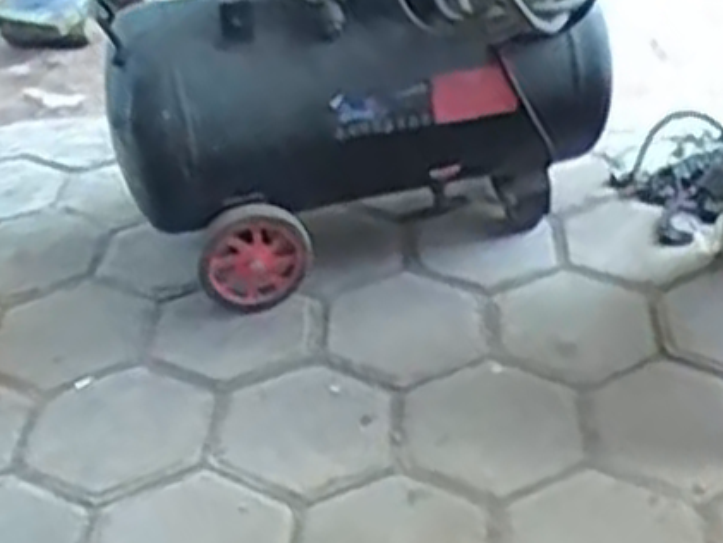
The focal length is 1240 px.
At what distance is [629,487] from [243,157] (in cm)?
58.0

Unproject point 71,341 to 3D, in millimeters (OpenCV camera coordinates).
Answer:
(-354, 84, 1544)

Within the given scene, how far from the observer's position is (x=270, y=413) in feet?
4.583

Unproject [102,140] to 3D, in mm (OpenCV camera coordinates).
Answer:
(-422, -215, 2028)

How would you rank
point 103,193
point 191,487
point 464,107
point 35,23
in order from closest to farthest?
point 191,487, point 464,107, point 103,193, point 35,23

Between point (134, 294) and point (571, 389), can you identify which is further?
point (134, 294)

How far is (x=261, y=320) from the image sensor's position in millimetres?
1512

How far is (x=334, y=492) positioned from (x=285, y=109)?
1.452 feet

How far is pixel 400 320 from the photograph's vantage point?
1518 millimetres

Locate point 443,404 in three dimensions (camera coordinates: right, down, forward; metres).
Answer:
(0.092, 0.148, 1.389)

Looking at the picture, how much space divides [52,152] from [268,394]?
2.531ft

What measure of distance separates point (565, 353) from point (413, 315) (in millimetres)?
198

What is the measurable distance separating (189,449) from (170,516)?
92 mm

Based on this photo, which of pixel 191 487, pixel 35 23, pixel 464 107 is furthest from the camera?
pixel 35 23

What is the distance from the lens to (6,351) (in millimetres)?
1549

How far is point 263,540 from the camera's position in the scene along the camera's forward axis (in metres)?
1.239

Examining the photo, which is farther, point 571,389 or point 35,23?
point 35,23

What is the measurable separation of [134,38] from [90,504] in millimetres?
520

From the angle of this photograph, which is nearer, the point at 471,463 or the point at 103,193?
the point at 471,463

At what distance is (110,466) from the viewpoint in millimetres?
1338

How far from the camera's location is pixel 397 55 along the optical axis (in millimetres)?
1522

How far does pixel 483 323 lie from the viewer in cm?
151.5

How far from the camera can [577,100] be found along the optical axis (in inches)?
64.56
